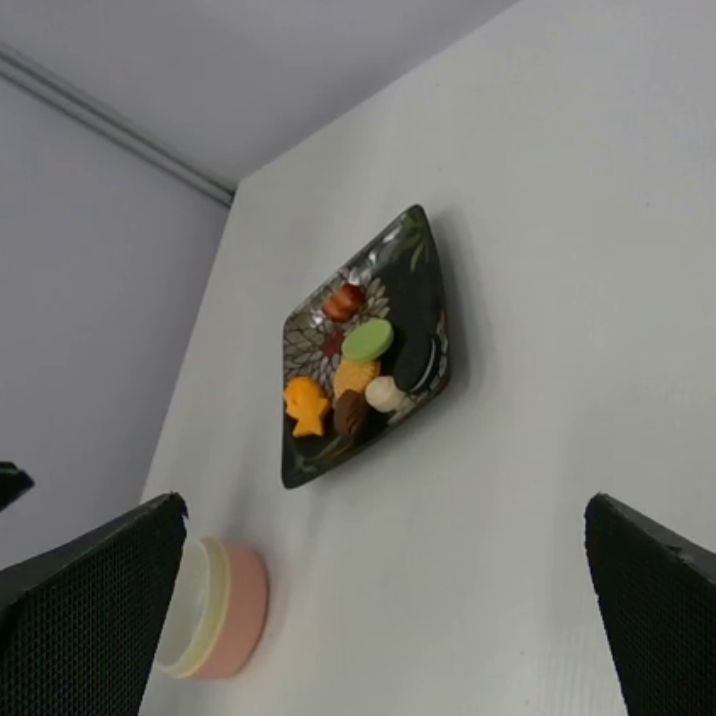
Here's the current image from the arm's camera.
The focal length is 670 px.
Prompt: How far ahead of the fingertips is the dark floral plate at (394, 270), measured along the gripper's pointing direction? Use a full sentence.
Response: The forward distance from the fingertips along the gripper's axis to the dark floral plate at (394, 270) is 0.368 metres.

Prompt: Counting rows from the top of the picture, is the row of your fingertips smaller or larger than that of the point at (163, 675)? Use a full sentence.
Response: The row number is smaller for the fingertips.

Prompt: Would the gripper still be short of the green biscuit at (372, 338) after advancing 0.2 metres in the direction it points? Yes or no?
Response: Yes.

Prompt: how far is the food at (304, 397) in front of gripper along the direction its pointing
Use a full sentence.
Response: Along the gripper's pointing direction, the food at (304, 397) lies ahead of the fingertips by 0.291 metres.

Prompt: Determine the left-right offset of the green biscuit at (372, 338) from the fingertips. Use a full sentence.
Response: To line the gripper up with the green biscuit at (372, 338), it needs to move 0.015 metres to the left.

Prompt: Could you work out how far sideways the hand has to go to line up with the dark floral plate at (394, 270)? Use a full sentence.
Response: The side-to-side move that centers the gripper on the dark floral plate at (394, 270) is 0.003 metres to the right.

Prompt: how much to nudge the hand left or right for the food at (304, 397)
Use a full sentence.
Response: To be in line with the food at (304, 397), the fingertips should slide 0.073 metres to the left.

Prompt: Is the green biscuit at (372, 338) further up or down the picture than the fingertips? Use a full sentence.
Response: The green biscuit at (372, 338) is further up in the picture.

